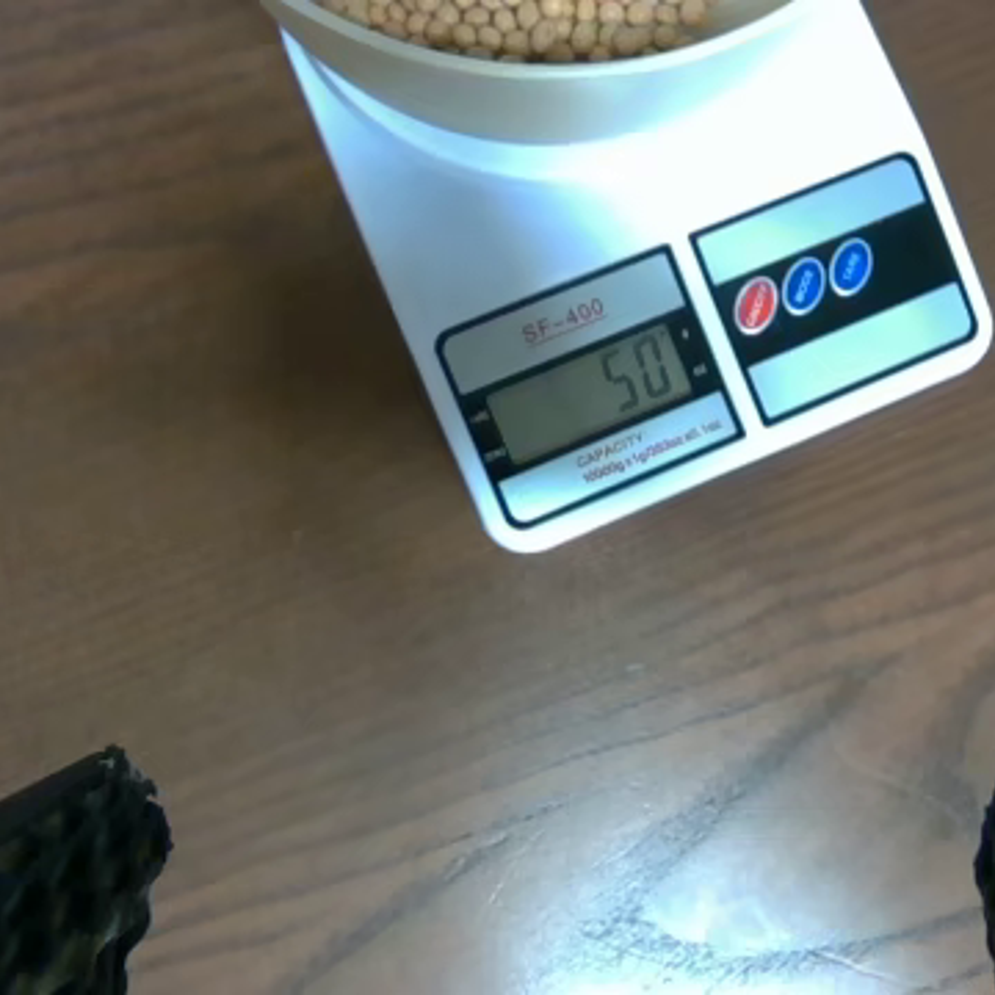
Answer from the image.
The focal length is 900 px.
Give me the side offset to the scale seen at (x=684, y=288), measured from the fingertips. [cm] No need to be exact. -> Approximately 3 centimeters to the right.
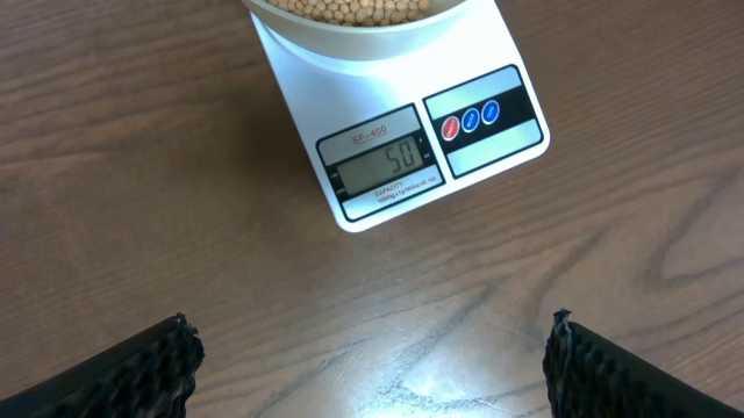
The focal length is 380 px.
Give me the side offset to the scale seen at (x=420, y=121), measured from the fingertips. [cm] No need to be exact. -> Approximately 3 centimeters to the right.
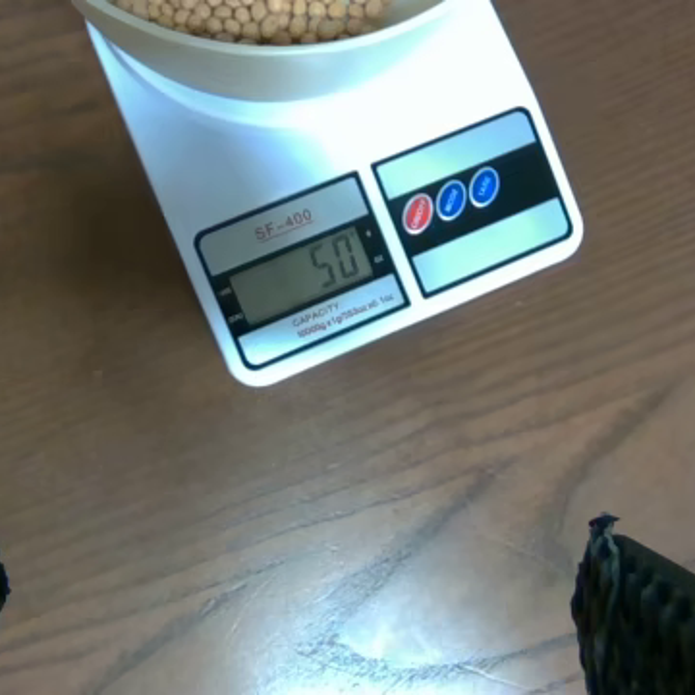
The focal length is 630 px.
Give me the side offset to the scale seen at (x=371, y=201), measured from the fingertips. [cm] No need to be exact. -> Approximately 3 centimeters to the right.
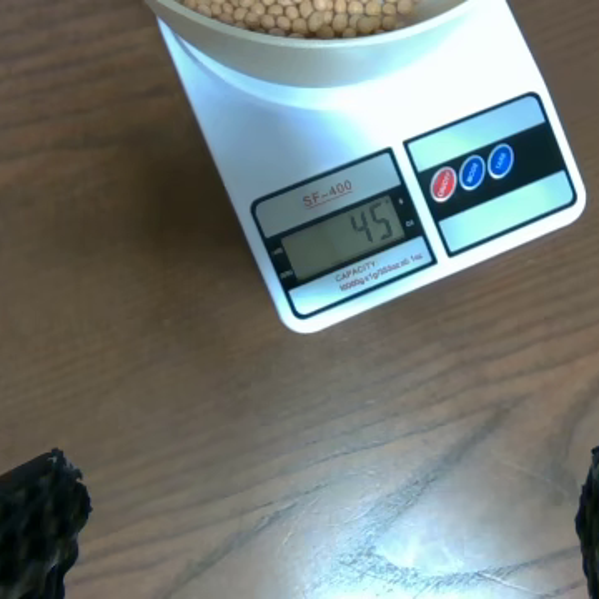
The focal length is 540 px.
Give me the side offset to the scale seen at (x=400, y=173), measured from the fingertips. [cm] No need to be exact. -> Approximately 3 centimeters to the right.
